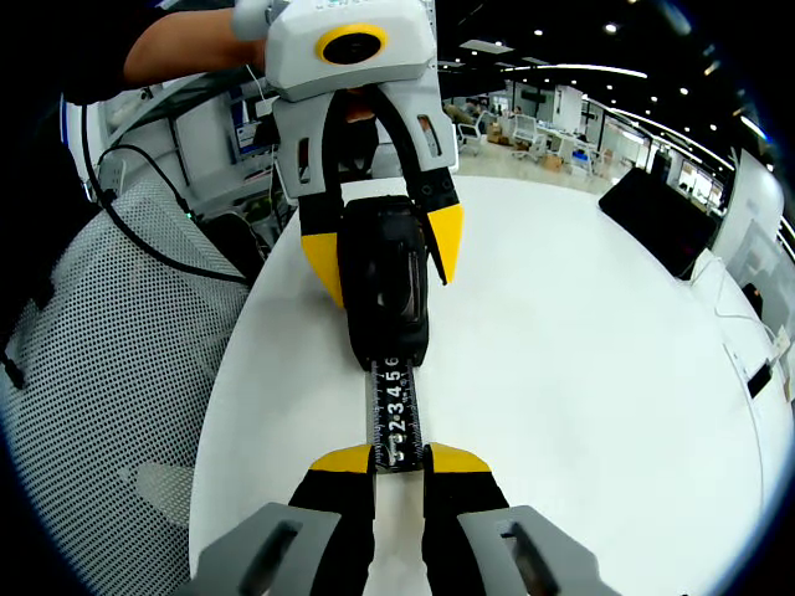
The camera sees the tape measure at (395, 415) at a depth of 128 millimetres.
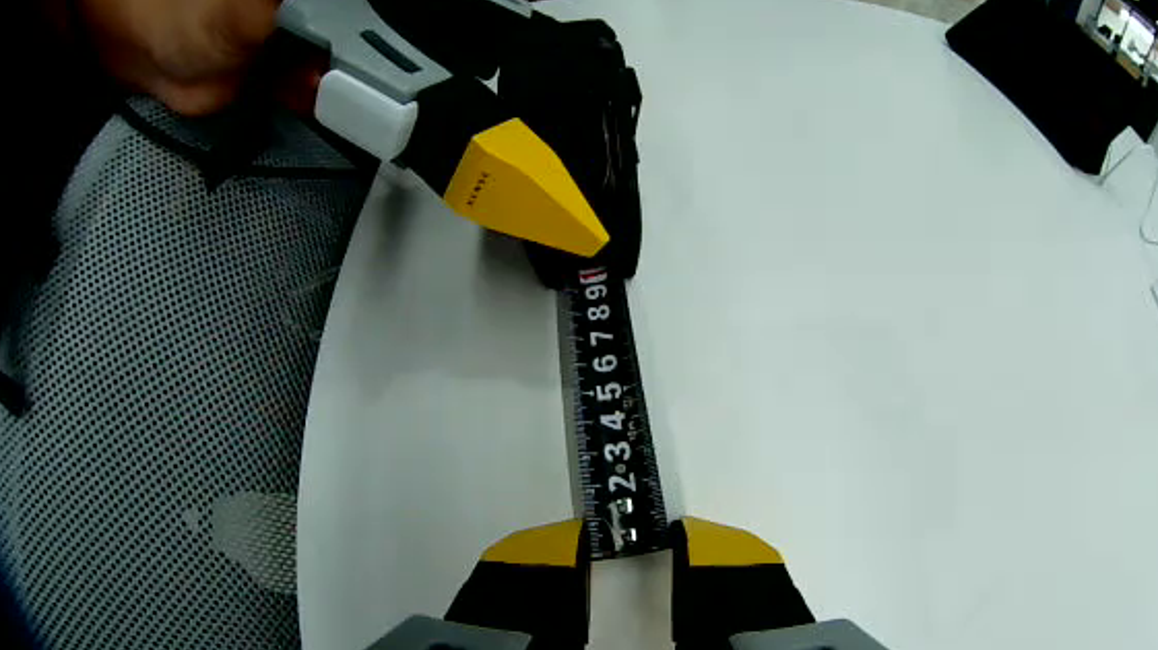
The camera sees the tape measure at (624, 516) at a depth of 105 millimetres.
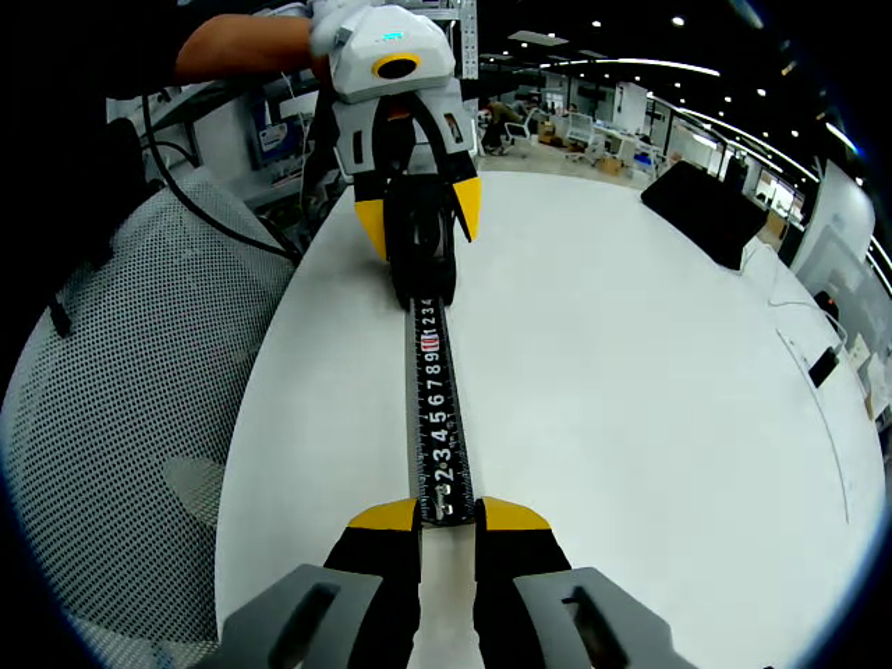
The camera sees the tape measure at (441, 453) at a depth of 131 millimetres.
